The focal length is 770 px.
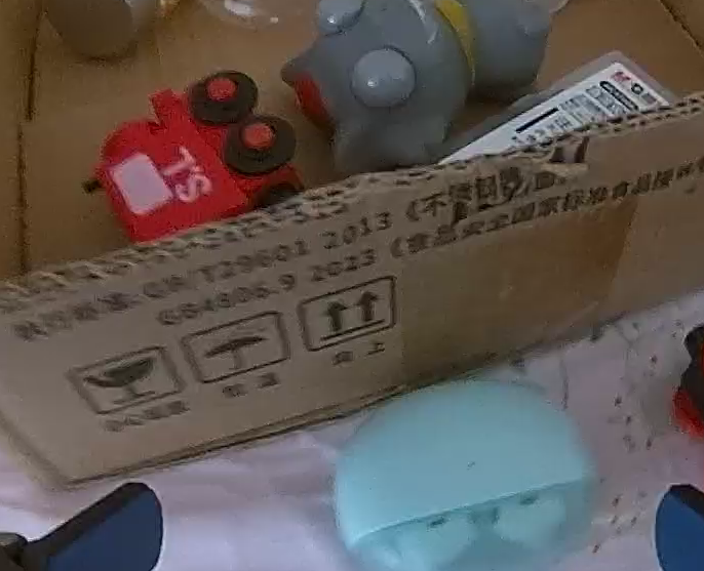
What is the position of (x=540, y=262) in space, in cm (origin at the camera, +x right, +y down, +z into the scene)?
(4.1, -0.5, 16.3)

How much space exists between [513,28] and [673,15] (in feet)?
0.33

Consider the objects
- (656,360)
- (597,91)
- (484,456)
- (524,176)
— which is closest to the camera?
(524,176)

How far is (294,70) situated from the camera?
0.721ft

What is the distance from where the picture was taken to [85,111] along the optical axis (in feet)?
0.80

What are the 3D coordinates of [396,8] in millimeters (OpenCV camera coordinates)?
(11, -76, 199)

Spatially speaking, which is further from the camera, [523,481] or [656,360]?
[656,360]

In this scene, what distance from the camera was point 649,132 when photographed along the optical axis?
14.0 cm

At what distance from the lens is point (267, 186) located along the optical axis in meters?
0.19

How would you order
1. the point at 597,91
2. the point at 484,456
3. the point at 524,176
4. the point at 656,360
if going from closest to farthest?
the point at 524,176 < the point at 484,456 < the point at 656,360 < the point at 597,91

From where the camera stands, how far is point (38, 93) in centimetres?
25.7

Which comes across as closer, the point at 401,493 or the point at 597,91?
the point at 401,493

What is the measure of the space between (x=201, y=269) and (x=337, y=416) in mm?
72

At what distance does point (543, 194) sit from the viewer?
145 mm

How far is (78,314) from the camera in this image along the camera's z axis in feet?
0.42

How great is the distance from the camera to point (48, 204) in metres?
0.22

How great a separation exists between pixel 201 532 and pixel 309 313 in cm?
6.4

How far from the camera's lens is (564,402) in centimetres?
19.0

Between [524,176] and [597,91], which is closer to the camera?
[524,176]

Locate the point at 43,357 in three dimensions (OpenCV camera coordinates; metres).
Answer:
(-0.058, 0.013, 0.136)

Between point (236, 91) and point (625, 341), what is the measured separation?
12.5 centimetres

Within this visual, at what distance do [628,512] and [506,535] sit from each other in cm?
3.9

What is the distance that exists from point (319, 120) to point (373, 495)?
107mm
